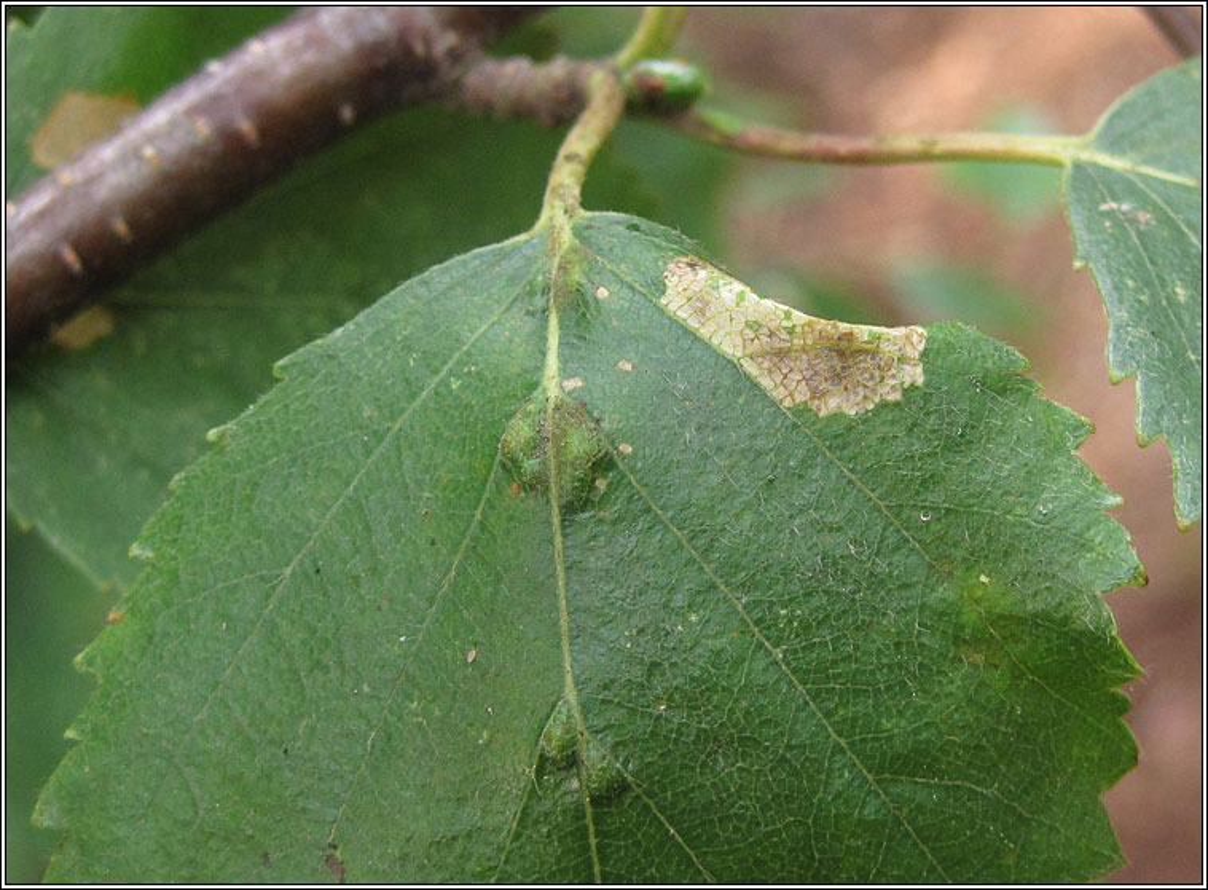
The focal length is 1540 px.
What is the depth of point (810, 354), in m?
0.06
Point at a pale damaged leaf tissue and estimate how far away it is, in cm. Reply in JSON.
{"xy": [796, 343], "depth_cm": 5.9}
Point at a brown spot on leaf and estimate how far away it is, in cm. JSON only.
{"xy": [78, 126], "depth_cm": 7.3}
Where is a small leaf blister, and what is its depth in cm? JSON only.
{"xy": [553, 444], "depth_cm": 5.7}
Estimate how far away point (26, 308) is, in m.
0.07
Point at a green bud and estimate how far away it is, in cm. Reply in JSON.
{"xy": [663, 85], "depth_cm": 6.8}
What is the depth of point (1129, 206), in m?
0.07
